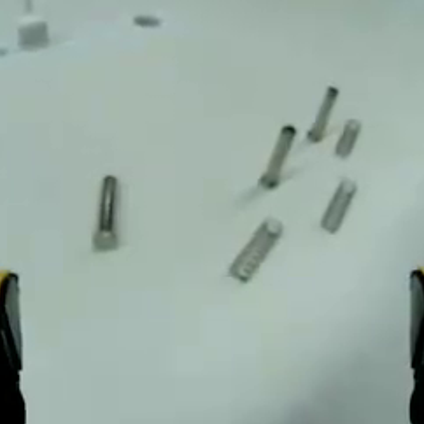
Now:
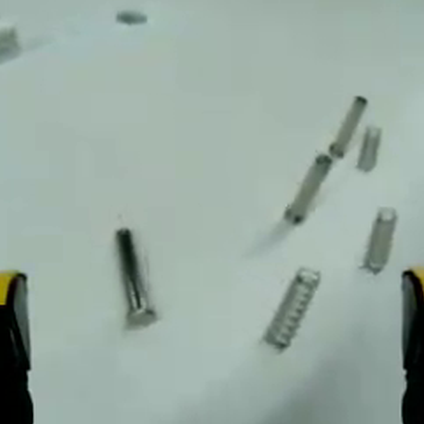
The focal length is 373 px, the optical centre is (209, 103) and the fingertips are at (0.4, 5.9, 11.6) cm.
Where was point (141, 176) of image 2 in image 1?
[139, 146]
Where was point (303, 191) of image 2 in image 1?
[274, 159]
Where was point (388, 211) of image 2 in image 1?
[349, 183]
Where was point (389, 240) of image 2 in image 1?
[346, 207]
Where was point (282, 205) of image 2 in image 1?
[259, 174]
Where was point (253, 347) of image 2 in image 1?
[218, 280]
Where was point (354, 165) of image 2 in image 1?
[332, 150]
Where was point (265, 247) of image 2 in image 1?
[239, 205]
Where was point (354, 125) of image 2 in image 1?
[328, 112]
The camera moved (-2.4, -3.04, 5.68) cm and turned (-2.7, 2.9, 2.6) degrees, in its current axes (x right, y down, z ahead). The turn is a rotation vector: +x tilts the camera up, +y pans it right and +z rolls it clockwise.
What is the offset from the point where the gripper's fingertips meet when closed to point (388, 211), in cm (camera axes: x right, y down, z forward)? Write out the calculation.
In image 1: (349, 183)
Lens distortion: too large to triangulate
Depth by eye ≈ 25.5 cm
Right of the camera ≈ 13.7 cm
Down from the camera ≈ 8.3 cm
From the fingertips = (right, down, depth) − fingertips = (13.7, 8.3, 25.5) − (0.4, 5.9, 11.6) = (13.3, 2.4, 13.9) cm
If I closed now, would that point be between the fingertips? no
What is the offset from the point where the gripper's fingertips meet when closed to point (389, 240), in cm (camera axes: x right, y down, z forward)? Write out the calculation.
In image 1: (346, 207)
Lens distortion: too large to triangulate
Depth by eye ≈ 23.4 cm
Right of the camera ≈ 13.0 cm
Down from the camera ≈ 9.9 cm
From the fingertips = (right, down, depth) − fingertips = (13.0, 9.9, 23.4) − (0.4, 5.9, 11.6) = (12.6, 4.0, 11.8) cm
If I closed now, would that point be between the fingertips? no
